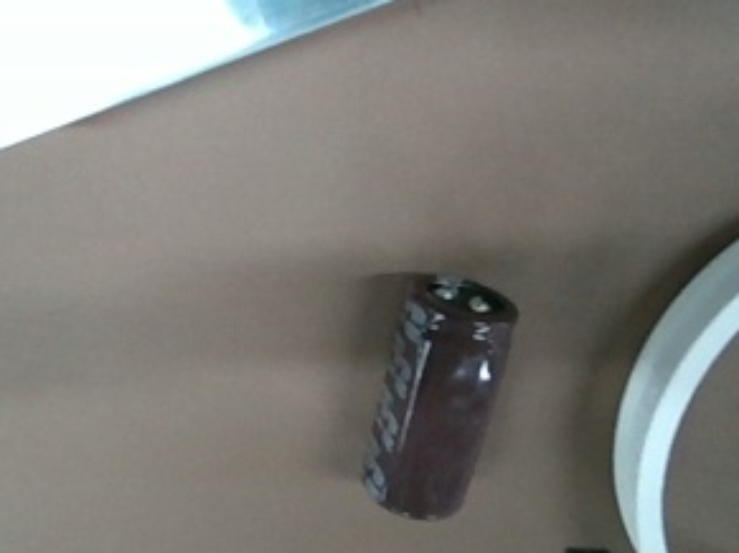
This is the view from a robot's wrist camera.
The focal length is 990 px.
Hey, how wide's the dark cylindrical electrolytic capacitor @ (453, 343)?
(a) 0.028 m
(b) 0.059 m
a
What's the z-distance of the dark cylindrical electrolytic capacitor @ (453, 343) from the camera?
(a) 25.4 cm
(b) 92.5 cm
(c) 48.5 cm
a
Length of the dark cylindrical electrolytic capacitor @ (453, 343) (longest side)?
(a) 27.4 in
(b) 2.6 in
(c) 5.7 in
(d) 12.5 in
b
